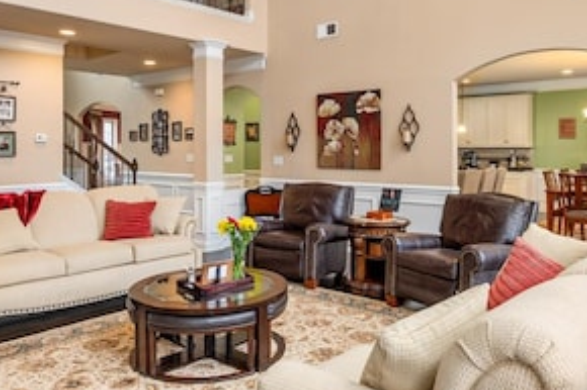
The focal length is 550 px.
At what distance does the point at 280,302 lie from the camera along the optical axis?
11.0ft

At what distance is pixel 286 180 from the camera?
7.57 metres

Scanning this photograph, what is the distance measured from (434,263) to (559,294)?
2.91 m

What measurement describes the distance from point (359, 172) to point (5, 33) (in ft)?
14.7

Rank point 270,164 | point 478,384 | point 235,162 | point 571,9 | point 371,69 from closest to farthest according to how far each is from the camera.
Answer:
point 478,384 → point 571,9 → point 371,69 → point 270,164 → point 235,162

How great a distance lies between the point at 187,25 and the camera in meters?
6.60

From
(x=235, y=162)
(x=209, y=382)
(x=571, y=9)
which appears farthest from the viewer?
(x=235, y=162)

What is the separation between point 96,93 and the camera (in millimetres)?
11008

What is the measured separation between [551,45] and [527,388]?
16.0 feet

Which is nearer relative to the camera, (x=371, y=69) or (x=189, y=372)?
(x=189, y=372)

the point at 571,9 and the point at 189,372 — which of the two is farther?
the point at 571,9

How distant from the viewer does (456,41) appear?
588 cm

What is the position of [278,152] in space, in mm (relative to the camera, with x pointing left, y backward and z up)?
(203, -7706, 607)

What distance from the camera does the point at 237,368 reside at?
329 centimetres

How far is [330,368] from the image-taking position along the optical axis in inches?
78.4

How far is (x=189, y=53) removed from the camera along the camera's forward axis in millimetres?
7668

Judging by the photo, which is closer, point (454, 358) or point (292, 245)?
point (454, 358)

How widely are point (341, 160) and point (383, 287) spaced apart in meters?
2.39

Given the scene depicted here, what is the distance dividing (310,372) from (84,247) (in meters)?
3.43

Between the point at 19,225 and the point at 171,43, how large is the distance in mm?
3356

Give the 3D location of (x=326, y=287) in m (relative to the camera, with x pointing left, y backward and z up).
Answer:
(-0.32, -5.23, -0.86)

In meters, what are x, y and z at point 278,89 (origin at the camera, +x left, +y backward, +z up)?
(0.20, -7.63, 1.47)

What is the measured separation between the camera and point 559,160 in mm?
10599
